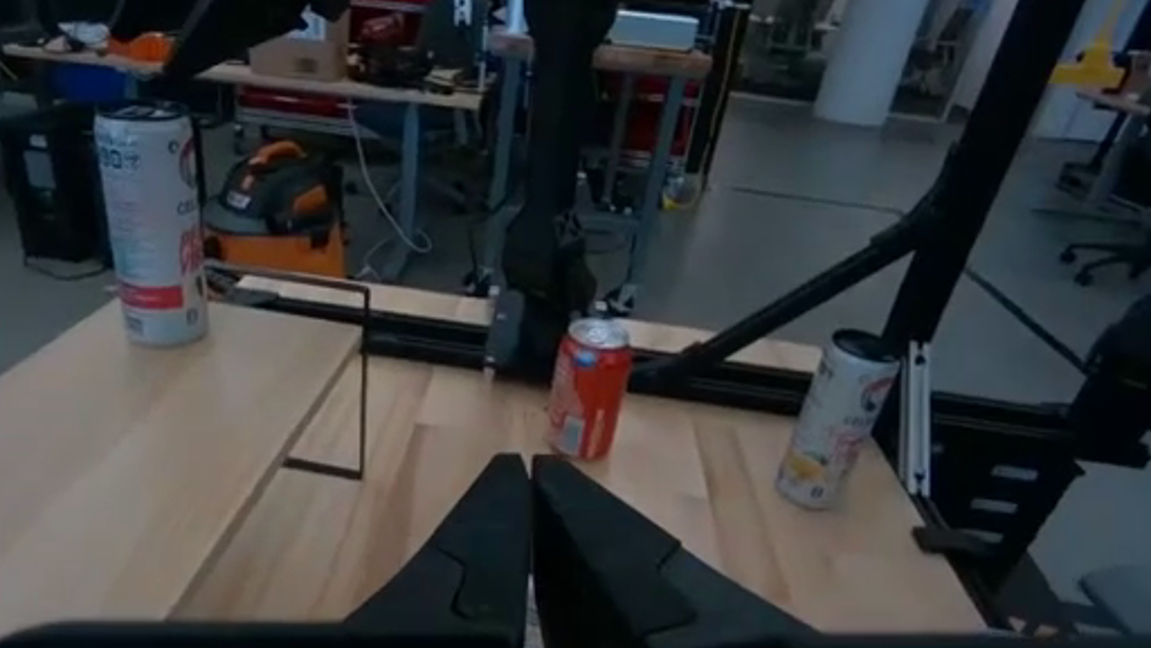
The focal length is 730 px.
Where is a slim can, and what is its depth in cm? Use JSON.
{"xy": [142, 129], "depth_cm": 42.6}
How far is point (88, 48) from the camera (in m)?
2.925
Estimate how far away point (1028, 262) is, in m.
4.012
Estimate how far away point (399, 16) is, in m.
2.965
